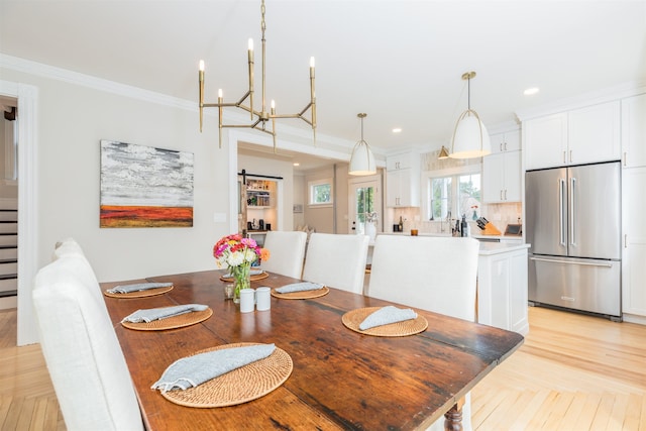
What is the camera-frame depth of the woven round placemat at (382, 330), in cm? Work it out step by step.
Opposite edges: (341, 319), (428, 324)
Actual size parallel to the image plane ~ 31.0 cm
Apparent size = sqrt((428 - 341)**2 + (324 - 319)**2) = 87 px
Focal length ~ 320 px
Depth = focal length * actual size / apparent size = 320 * 31.0 / 87 = 114.0 cm
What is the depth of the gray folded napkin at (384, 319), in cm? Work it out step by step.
Opposite edges: (358, 327), (417, 313)
Actual size parallel to the image plane ~ 22.1 cm
Apparent size = sqrt((417 - 358)**2 + (327 - 313)**2) = 61 px
Depth = focal length * actual size / apparent size = 320 * 22.1 / 61 = 115.9 cm
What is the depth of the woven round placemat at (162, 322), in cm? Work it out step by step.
Opposite edges: (124, 328), (213, 313)
Actual size parallel to the image plane ~ 33.4 cm
Apparent size = sqrt((213 - 124)**2 + (328 - 313)**2) = 90 px
Depth = focal length * actual size / apparent size = 320 * 33.4 / 90 = 118.8 cm
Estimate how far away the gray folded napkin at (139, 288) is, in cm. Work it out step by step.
Opposite edges: (106, 291), (172, 283)
Actual size parallel to the image plane ~ 36.2 cm
Apparent size = sqrt((172 - 106)**2 + (291 - 283)**2) = 66 px
Depth = focal length * actual size / apparent size = 320 * 36.2 / 66 = 175.5 cm
